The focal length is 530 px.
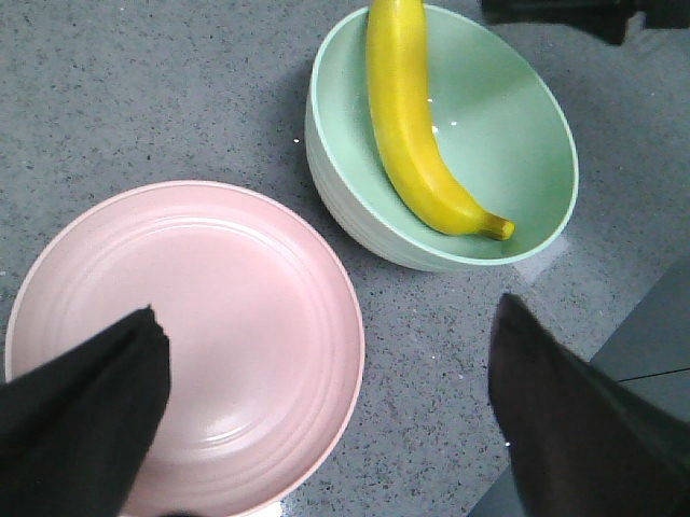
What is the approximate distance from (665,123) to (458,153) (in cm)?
32.2

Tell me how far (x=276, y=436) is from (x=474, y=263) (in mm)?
155

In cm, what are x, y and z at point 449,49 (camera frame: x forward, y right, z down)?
(40.4, 7.8, -14.1)

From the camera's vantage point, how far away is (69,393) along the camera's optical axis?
0.074 meters

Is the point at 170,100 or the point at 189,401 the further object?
the point at 170,100

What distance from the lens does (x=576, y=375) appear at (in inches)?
3.27

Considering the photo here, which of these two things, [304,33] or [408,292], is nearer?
[408,292]

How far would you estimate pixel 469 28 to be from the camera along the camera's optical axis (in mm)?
392

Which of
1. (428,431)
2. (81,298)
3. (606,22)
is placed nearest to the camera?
(606,22)

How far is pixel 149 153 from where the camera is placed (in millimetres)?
365

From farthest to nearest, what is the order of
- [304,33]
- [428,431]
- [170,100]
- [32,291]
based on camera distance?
[304,33] > [170,100] > [428,431] > [32,291]

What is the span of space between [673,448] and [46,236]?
1.104 feet

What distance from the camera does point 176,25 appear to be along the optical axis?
16.36 inches

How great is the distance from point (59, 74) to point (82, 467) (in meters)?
0.358

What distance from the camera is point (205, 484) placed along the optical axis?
0.287 m

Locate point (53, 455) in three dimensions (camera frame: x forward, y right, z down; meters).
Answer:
(0.070, -0.038, 0.029)

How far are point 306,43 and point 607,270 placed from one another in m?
0.334

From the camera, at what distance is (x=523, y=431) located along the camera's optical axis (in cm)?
9.5

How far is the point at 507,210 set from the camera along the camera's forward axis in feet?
1.288

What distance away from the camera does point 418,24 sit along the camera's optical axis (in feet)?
1.137

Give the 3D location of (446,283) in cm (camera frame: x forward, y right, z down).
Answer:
(40.9, 7.8, 3.8)

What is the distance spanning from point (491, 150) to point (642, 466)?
1.225 ft

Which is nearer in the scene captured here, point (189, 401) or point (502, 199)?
point (189, 401)
